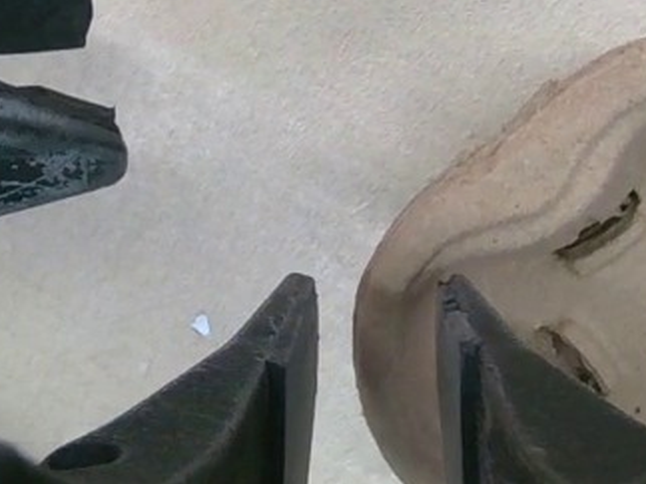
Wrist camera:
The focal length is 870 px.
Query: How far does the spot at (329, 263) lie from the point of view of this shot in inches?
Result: 8.6 inches.
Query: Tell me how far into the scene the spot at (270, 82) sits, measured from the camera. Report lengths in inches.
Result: 8.1 inches.
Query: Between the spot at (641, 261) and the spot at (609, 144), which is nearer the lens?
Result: The spot at (609, 144).
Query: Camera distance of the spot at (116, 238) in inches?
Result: 9.0 inches.
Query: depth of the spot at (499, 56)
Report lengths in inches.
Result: 7.6 inches.
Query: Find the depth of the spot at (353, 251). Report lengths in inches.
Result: 8.5 inches.
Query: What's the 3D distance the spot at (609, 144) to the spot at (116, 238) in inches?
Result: 5.3 inches.
